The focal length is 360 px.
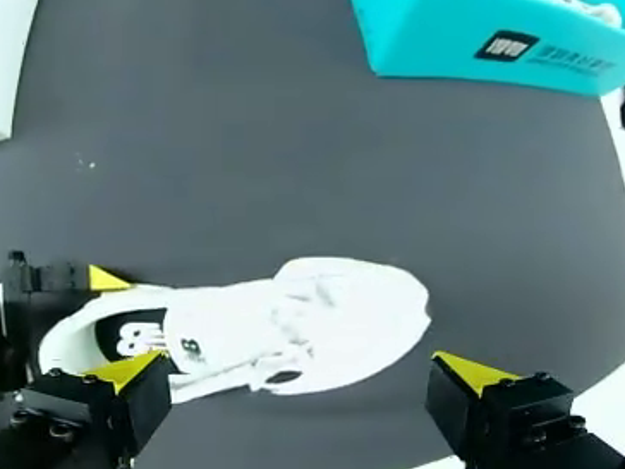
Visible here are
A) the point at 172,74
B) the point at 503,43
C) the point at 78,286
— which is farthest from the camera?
the point at 172,74

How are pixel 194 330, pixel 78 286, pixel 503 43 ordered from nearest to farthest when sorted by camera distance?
pixel 194 330
pixel 78 286
pixel 503 43

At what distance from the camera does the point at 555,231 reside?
359 millimetres

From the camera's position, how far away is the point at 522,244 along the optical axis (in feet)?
1.150

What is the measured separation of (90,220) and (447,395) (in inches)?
12.83

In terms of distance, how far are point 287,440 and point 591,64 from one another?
53.1 cm

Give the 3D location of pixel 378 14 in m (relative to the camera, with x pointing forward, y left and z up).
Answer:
(0.294, -0.063, 0.206)

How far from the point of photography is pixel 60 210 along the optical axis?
0.964 feet

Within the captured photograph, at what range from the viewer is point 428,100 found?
353 mm

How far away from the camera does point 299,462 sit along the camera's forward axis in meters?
0.299

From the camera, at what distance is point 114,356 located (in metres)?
0.253

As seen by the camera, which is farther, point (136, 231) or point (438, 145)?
point (438, 145)

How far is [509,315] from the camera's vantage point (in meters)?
0.340

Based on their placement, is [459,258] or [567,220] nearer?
[459,258]

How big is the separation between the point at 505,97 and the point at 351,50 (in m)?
0.194

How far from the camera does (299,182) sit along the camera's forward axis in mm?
326

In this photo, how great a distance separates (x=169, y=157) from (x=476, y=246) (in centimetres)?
31.1

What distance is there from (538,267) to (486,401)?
0.348 metres

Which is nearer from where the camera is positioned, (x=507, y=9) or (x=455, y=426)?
(x=455, y=426)

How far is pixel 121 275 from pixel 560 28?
0.474 m

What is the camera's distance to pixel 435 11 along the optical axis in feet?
0.779

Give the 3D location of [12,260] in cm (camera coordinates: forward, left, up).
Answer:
(20.9, 22.9, -2.1)

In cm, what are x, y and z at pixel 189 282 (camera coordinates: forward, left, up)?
(30.4, 10.7, -4.2)
